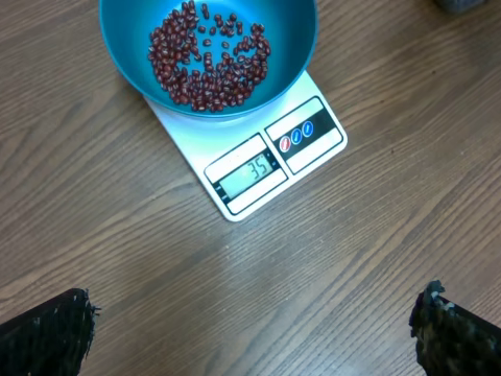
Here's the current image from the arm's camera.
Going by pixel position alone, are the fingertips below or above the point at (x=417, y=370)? Above.
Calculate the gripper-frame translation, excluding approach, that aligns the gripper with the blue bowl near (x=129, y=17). Left: 10.9 centimetres / up: 7.7 centimetres.
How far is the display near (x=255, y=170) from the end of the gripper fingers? 24.5 centimetres.
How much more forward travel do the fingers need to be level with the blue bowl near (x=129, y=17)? 24.9 centimetres.
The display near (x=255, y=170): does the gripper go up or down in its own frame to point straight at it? Down.
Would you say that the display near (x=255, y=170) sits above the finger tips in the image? Yes.
